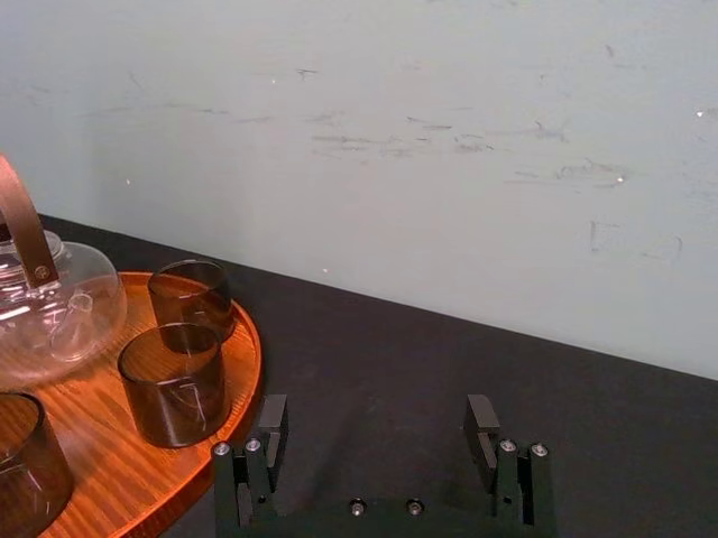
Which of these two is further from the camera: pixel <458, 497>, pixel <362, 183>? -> It's pixel <362, 183>.
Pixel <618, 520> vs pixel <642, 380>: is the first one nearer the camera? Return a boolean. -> True
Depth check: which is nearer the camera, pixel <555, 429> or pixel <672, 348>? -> The nearer one is pixel <555, 429>.
